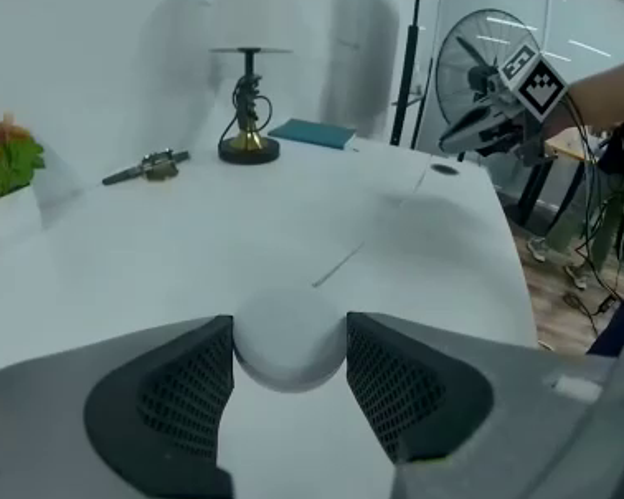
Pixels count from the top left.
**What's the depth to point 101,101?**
26.5 cm, roughly.

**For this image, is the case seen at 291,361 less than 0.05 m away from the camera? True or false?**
False

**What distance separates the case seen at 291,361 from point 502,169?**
Around 328.8 cm.

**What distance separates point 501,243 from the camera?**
32.8 cm, roughly.

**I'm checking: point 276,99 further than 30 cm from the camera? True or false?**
True

